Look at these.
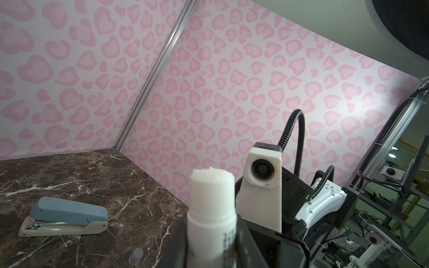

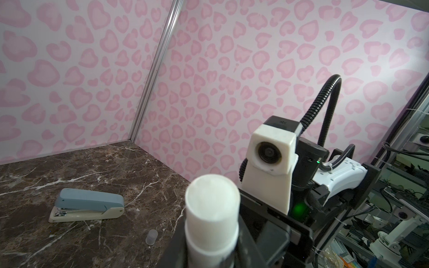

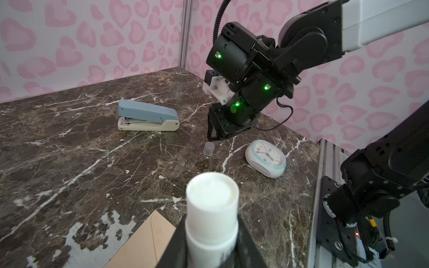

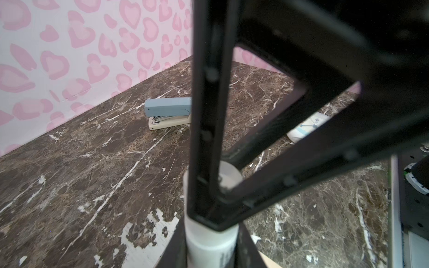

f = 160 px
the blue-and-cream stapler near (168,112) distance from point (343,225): 381 mm
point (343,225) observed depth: 243 mm
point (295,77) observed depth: 68 mm
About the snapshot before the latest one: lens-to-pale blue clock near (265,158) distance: 395 mm
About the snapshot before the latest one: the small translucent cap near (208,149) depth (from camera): 391 mm
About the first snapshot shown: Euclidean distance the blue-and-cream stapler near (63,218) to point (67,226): 28 mm
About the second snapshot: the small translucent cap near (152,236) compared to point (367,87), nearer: the small translucent cap near (152,236)
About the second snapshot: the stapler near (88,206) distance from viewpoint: 374 mm
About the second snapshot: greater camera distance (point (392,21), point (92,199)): point (392,21)
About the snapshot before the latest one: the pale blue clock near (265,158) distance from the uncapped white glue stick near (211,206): 360 mm
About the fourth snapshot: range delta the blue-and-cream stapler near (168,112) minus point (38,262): 154 mm
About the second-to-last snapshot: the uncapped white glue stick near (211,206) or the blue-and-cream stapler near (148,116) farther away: the blue-and-cream stapler
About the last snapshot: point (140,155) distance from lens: 345 mm
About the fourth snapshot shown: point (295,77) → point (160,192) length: 284 mm
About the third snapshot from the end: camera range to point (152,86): 810 mm
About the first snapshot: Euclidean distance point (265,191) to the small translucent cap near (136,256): 392 mm
